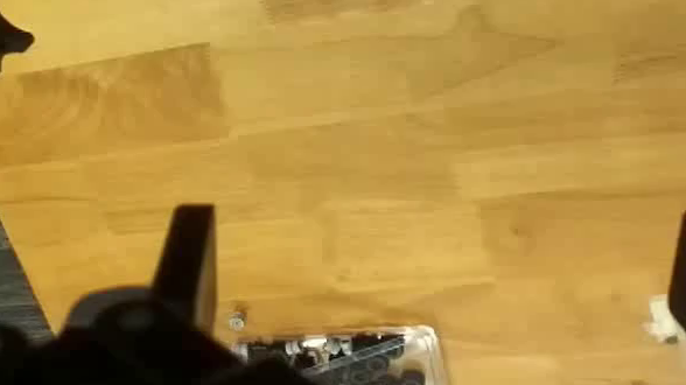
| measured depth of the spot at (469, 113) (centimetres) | 61.0 |
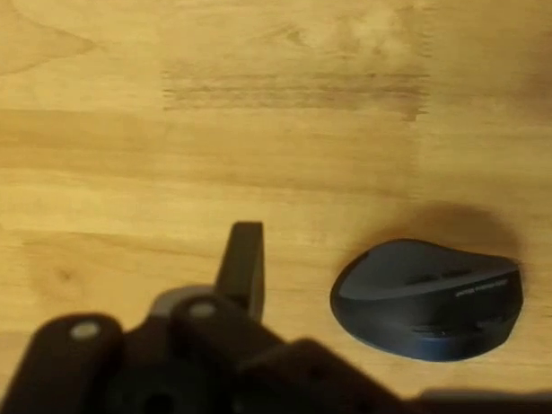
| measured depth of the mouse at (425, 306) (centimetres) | 34.0 |
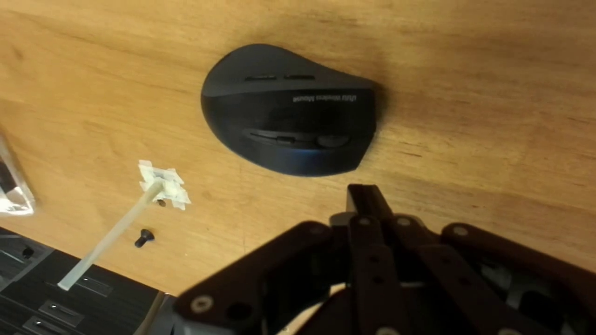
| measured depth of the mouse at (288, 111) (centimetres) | 16.4 |
